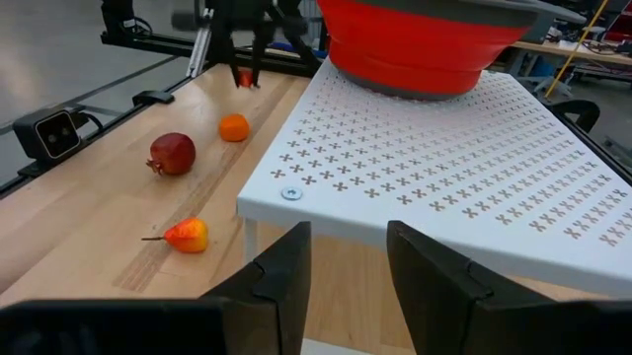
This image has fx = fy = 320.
Would the hand remain short of the dark red pomegranate at pixel 172,151 following a 600 millimeters forward move along its axis?
Answer: no
left/right distance from the fingertips to the dark red pomegranate at pixel 172,151
Use mm. Roughly is fine. Use signs: + is left.
Answer: 169
